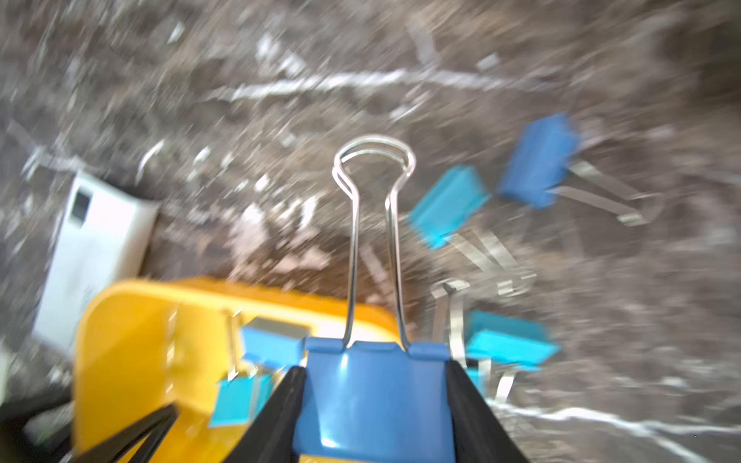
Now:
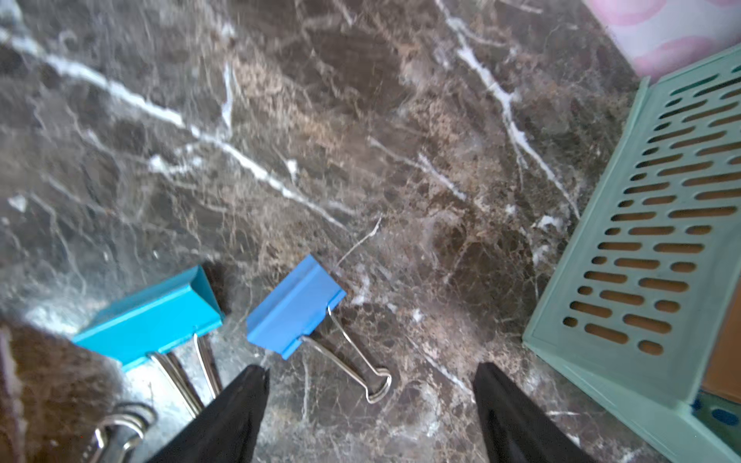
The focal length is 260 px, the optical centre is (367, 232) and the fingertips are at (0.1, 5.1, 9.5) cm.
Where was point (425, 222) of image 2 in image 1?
[631, 41]
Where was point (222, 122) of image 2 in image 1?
[420, 62]
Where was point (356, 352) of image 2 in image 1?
[609, 187]
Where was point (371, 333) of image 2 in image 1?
[616, 166]
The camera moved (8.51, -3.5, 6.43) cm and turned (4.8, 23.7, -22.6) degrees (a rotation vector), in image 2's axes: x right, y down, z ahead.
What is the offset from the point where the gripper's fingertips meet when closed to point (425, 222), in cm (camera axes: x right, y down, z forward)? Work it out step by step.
Match in image 1: (631, 41)
Lens distortion: small
Without the rotation = (631, 41) rotated by (-4.8, -23.7, 22.6) degrees = (498, 180)
Disparity in x = 498 - 425 = 73 px
Pixels from centre = 498 - 367 = 131 px
Depth = (focal length * move right - pixels from centre * move ahead) / disparity = (260 * 8.51 - 131 * 6.43) / 73 = (2212.6 - 842.33) / 73 = 1370.27 / 73 = 18.8 cm
Right of the camera = (x - centre x) * depth / focal length = (425 - 367) * 18.8 / 260 = 4.2 cm
Down from the camera = (y - centre y) * depth / focal length = (222 - 232) * 18.8 / 260 = -0.7 cm
Offset = (right, down, depth) - fingertips = (4.2, -0.7, 18.8) - (0.1, 5.1, 9.5) = (4.1, -5.8, 9.3) cm
Is that point where the fingertips would close? no
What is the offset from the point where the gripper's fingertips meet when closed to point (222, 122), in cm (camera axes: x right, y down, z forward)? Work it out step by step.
Match in image 1: (420, 62)
Lens distortion: small
Without the rotation = (420, 62) rotated by (-4.8, -23.7, 22.6) degrees = (366, 108)
Disparity in x = 366 - 222 = 144 px
Pixels from centre = 366 - 367 = -1 px
Depth = (focal length * move right - pixels from centre * move ahead) / disparity = (260 * 8.51 - (-1) * 6.43) / 144 = (2212.6 - (-6.43)) / 144 = 2219.03 / 144 = 15.4 cm
Right of the camera ~ -8.6 cm
Down from the camera ~ -6.1 cm
Offset = (right, down, depth) - fingertips = (-8.6, -6.1, 15.4) - (0.1, 5.1, 9.5) = (-8.7, -11.2, 5.9) cm
Is that point where the fingertips would close? no
